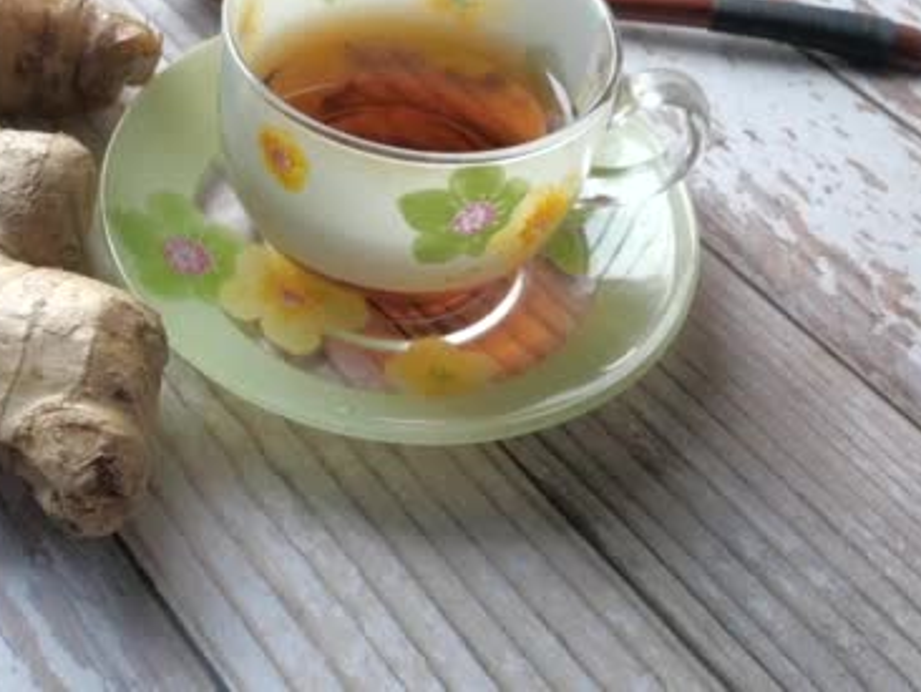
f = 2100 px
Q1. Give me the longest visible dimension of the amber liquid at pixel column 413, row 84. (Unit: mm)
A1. 74 mm

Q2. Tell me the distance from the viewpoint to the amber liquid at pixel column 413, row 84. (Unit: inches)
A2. 19.6 in

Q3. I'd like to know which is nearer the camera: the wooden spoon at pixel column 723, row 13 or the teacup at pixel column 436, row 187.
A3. the teacup

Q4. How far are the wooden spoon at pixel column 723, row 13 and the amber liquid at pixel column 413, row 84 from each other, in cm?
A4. 9.7 cm

